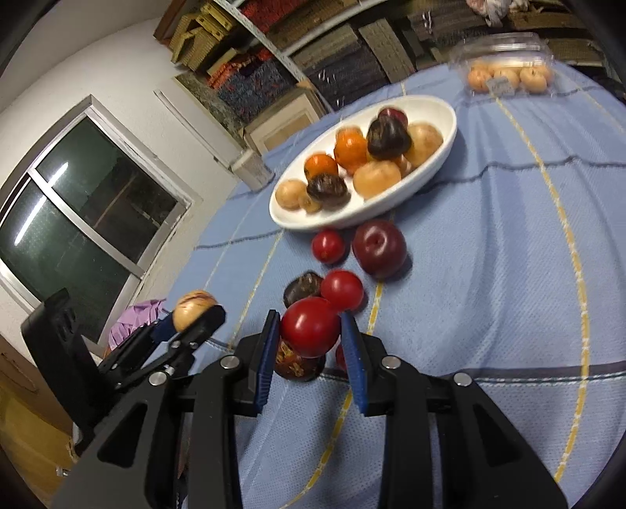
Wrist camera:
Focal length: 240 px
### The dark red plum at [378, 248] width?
37 mm.

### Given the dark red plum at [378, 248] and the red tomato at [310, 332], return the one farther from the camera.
The dark red plum.

